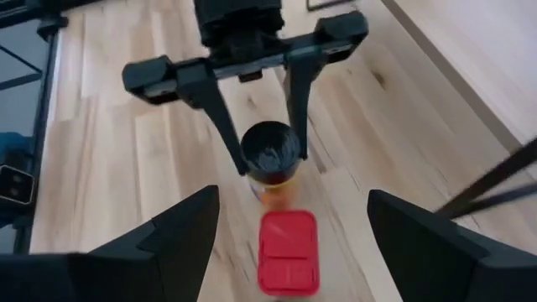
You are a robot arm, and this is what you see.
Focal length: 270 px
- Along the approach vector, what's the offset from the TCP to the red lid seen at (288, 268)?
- 7.0 centimetres.
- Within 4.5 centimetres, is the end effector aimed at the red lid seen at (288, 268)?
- No.
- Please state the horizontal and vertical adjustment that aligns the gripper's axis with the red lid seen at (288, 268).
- 0.4 centimetres right, 10.2 centimetres down.
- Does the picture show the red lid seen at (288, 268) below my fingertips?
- Yes.
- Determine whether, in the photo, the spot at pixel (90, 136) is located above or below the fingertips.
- Above.
